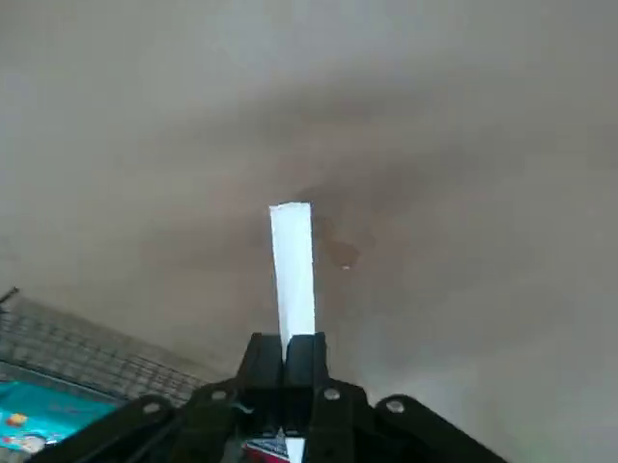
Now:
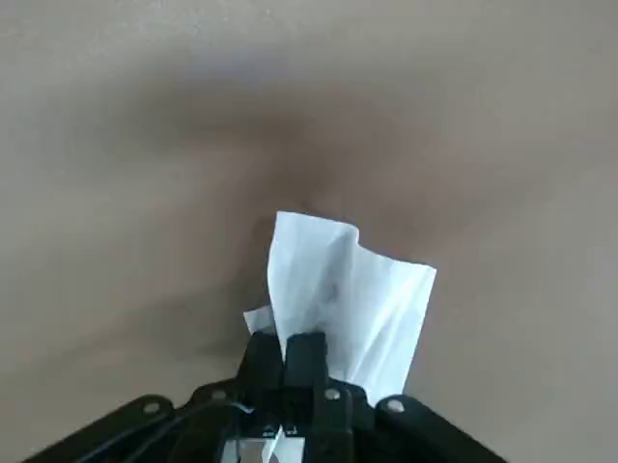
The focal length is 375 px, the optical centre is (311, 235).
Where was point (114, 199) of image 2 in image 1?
[208, 157]
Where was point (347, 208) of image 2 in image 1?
[331, 174]
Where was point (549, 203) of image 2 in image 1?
[452, 182]
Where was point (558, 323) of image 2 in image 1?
[463, 262]
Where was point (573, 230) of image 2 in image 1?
[468, 200]
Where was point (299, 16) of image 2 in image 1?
[311, 72]
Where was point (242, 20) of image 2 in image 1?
[282, 72]
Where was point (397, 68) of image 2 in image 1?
[360, 100]
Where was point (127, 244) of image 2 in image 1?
[211, 182]
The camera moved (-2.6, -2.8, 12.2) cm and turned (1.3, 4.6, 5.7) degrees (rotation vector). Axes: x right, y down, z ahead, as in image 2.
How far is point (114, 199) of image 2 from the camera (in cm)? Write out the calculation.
Same point in image 1: (208, 157)
Lens distortion: small
Corrected for the turn = (208, 157) rotated by (-1.3, -4.6, -5.7) degrees = (168, 176)
Shift in x = 168 - 114 = 54 px
Pixels from centre = 168 - 311 = -143 px
Depth = (focal length * move right - pixels from centre * move ahead) / shift = (375 * (-2.6) - (-143) * 12.2) / 54 = (-975 - (-1744.6)) / 54 = 769.6 / 54 = 14.3 cm
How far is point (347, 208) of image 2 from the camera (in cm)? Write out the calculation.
Same point in image 1: (331, 174)
Lens distortion: small
Corrected for the turn = (331, 174) rotated by (-1.3, -4.6, -5.7) degrees = (295, 183)
Shift in x = 295 - 347 = -52 px
Pixels from centre = 295 - 311 = -16 px
Depth = (focal length * move right - pixels from centre * move ahead) / shift = (375 * (-2.6) - (-16) * 12.2) / (-52) = (-975 - (-195.2)) / (-52) = -779.8 / (-52) = 15.0 cm
